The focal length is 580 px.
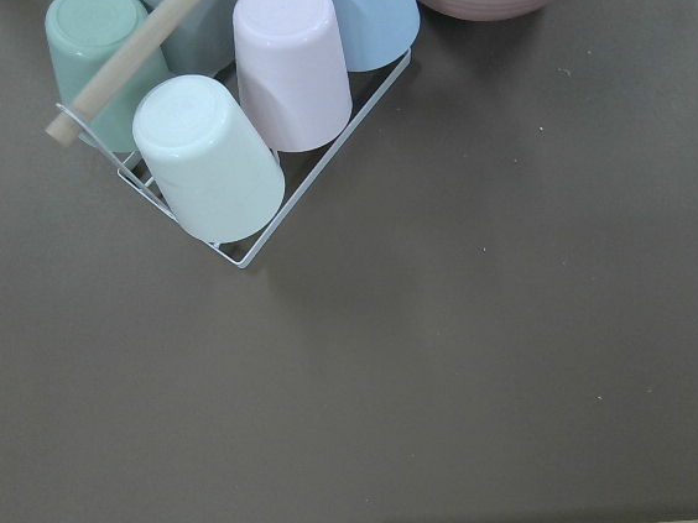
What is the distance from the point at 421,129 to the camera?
1.546 feet

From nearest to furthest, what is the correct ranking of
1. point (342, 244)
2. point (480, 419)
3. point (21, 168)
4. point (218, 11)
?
point (218, 11)
point (480, 419)
point (342, 244)
point (21, 168)

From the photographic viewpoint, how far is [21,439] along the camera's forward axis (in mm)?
428

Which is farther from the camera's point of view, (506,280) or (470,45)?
(470,45)

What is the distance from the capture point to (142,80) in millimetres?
349

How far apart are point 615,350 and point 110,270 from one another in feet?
1.280

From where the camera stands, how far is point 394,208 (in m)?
0.456

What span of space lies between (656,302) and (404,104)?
0.247 metres

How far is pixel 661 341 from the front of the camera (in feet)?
1.383

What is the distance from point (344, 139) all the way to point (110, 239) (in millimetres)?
207

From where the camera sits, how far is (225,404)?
0.427 m

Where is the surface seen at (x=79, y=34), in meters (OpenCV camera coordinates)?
(-0.151, -0.128, 0.321)

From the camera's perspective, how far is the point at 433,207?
17.91 inches

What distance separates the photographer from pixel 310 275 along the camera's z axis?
0.447 m

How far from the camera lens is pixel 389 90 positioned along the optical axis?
481 millimetres

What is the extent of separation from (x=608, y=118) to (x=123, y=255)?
40.3 cm

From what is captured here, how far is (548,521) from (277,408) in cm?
20.5

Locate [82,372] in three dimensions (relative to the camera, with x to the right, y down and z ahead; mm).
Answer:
(-205, 86, 438)

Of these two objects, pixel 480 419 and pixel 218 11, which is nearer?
pixel 218 11

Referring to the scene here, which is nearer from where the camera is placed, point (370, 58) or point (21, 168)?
point (370, 58)

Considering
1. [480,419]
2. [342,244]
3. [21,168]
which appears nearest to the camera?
[480,419]

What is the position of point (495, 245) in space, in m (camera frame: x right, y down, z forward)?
(0.113, -0.012, 0.445)

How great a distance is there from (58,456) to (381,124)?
0.359 m
